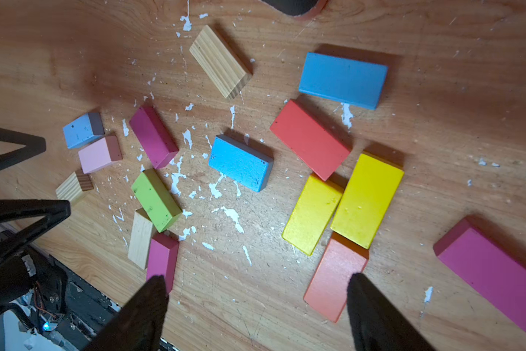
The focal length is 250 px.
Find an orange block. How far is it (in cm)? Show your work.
Location: (328, 275)
Edge pixels: (317, 311), (352, 242)
Apparent size = √((352 − 317)² + (311 − 242)²) = 77 px
Physical size ≈ 6.4 cm
Distance = focal length × physical size / apparent size = 250 × 6.4 / 77 = 20.8 cm
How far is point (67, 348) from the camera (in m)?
0.41
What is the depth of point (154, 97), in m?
0.28
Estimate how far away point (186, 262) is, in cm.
28.5
